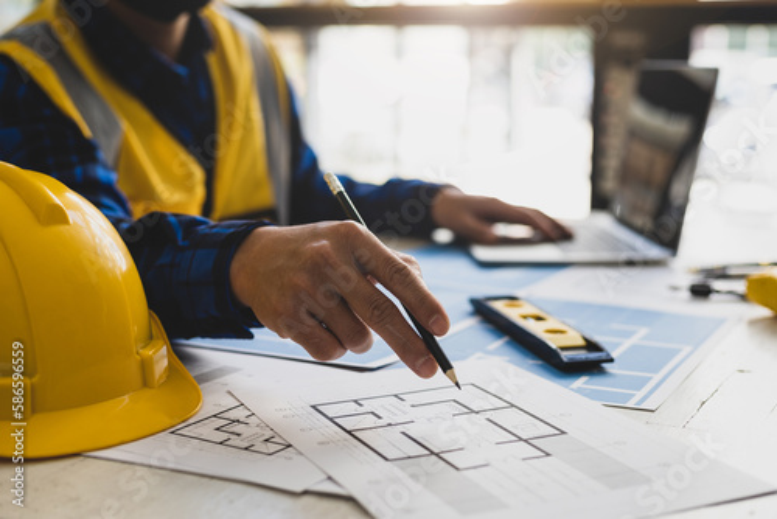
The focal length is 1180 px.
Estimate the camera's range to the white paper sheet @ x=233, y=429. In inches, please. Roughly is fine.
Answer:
~31 inches.
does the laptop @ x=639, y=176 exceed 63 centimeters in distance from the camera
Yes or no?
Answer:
Yes.
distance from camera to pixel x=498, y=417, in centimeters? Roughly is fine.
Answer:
~79 centimeters.
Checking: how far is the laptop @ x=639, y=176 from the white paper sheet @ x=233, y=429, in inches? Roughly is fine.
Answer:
~32 inches.
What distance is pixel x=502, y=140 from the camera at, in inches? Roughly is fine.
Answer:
~68 inches.
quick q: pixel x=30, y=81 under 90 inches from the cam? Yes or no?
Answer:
Yes.
